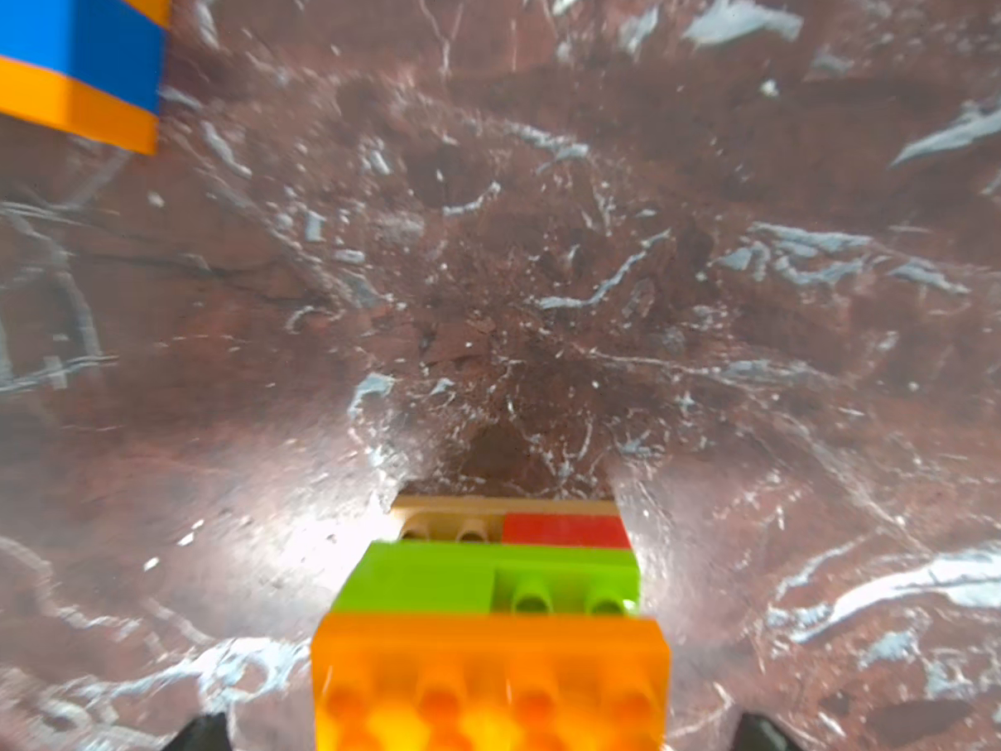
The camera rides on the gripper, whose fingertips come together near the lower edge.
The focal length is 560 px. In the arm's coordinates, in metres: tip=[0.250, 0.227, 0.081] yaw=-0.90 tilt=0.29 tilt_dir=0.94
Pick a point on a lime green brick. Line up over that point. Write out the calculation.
Lime green brick: at (410, 576)
Spot straight below the gripper: (481, 731)
Gap right in the picture ≈ -0.017 m
Gap up in the picture ≈ 0.015 m
Picture right, in the arm's axes = (cos(yaw), sin(yaw)) = (cos(-0.90), sin(-0.90)) = (0.622, -0.783)
Picture up, in the arm's axes = (-sin(yaw), cos(yaw)) = (0.783, 0.622)
Move = gap right × picture right + gap up × picture up = -0.017 × (0.622, -0.783) + 0.015 × (0.783, 0.622) = (0.001, 0.023) m
New position = tip + move = (0.250, 0.227) + (0.001, 0.023) = (0.251, 0.250) m
Distance to move = √(0.001² + 0.023²) = 0.023 m
Lined up before the move (within 0.02 m)? 0.023 ≥ 0.02, so no
